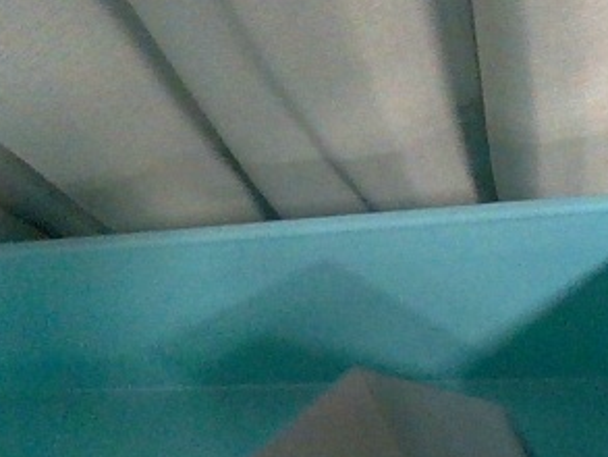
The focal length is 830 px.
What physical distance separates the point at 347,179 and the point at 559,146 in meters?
0.07

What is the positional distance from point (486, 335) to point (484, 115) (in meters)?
0.07

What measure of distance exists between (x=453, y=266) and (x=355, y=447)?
0.197ft

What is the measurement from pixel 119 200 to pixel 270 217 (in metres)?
0.06

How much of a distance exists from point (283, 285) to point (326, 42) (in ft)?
0.26

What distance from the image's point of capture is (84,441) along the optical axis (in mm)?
355

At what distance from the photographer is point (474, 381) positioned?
0.29 m

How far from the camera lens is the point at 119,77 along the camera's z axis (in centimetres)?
25.7

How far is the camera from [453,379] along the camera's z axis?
0.30 meters

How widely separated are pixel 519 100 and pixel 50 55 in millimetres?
130

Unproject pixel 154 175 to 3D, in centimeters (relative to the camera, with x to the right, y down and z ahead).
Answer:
(-4.9, -1.7, 29.0)

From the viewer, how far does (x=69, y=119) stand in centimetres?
26.3

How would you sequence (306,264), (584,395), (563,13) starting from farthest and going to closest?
(584,395), (306,264), (563,13)

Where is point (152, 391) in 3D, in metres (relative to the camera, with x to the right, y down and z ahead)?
(-0.064, 0.069, 0.353)

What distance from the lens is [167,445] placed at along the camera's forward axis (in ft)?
1.11

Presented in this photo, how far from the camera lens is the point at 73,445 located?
0.36 meters

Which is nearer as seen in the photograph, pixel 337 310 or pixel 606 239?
pixel 606 239

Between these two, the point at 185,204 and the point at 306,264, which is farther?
the point at 185,204

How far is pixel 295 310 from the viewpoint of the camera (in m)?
0.27

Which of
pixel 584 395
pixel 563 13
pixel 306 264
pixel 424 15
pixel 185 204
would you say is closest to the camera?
pixel 563 13

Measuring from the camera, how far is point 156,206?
0.992ft

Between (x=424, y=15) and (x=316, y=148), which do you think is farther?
(x=316, y=148)

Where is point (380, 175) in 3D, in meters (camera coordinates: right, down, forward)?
(0.025, -0.017, 0.269)
